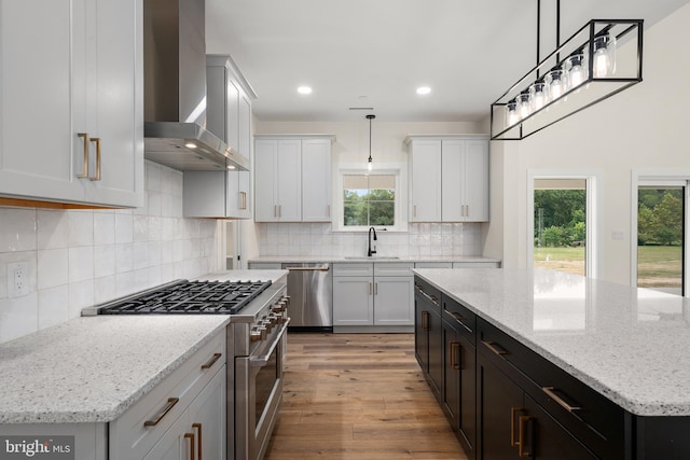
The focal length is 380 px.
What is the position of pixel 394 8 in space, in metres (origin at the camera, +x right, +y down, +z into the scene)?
(0.32, -1.44, 2.49)

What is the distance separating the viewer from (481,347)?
178 cm

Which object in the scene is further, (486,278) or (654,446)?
(486,278)

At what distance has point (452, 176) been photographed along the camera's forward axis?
484 cm

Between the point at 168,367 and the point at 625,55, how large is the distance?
18.9ft

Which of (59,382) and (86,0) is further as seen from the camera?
(86,0)

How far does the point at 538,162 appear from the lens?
4656 millimetres

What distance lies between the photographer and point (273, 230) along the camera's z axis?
516cm

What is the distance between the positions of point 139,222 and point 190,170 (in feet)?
2.26

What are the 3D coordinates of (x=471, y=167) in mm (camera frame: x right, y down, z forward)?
(1595, -788, 4840)

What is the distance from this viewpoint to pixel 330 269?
181 inches

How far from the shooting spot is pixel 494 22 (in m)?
2.66

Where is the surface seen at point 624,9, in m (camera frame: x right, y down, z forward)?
(1.81, -1.43, 2.48)

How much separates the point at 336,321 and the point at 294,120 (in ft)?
8.73

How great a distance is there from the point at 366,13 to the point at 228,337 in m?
2.19

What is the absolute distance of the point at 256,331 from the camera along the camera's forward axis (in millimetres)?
1748

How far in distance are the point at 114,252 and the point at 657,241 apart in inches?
232

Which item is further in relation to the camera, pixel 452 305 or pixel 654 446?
pixel 452 305

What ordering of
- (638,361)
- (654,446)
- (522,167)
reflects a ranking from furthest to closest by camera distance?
(522,167) → (638,361) → (654,446)

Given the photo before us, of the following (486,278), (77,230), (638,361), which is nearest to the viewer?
(638,361)

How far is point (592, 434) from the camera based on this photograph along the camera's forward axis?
97cm

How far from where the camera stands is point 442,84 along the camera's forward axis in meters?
3.83

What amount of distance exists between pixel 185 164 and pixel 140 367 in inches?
67.1
